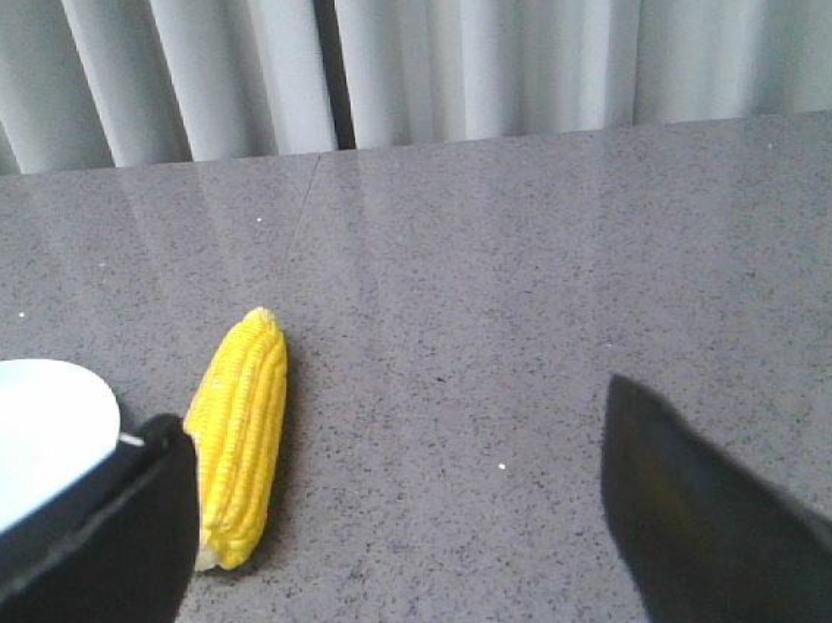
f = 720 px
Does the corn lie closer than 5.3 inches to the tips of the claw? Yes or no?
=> No.
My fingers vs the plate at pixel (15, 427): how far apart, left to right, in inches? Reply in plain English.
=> Roughly 9.0 inches to the left.
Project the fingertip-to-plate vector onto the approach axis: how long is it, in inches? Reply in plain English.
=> Roughly 10.8 inches ahead of the tips.
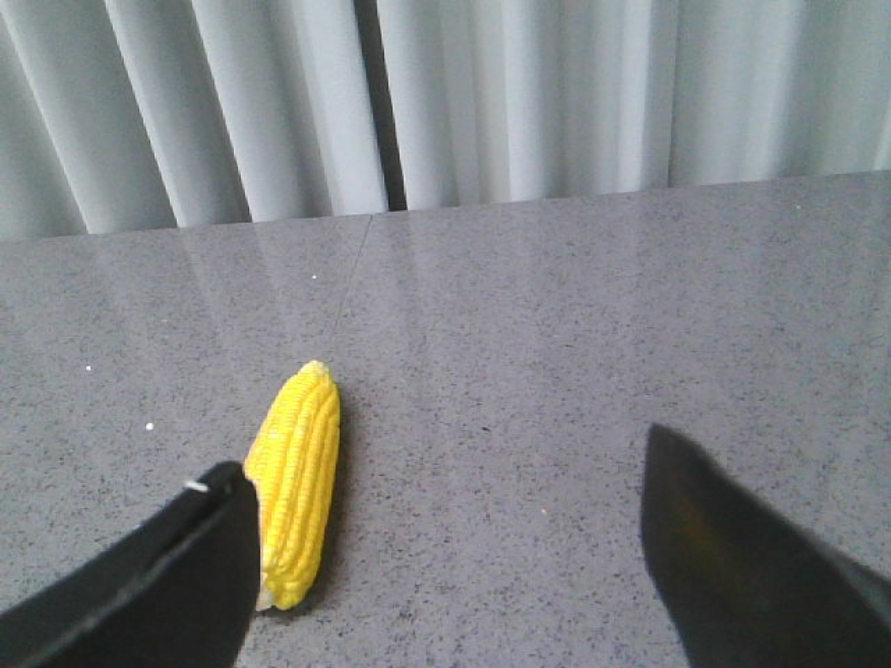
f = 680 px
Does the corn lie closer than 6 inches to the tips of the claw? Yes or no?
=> No.
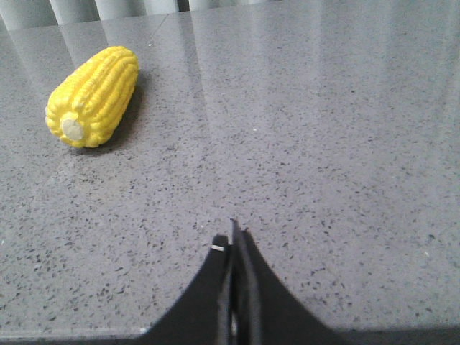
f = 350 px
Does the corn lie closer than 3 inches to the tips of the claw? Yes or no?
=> No.
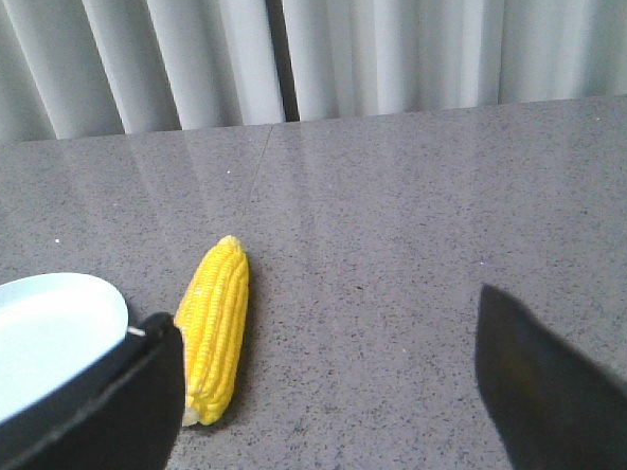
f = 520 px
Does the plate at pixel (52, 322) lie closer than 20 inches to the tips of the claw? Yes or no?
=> Yes.
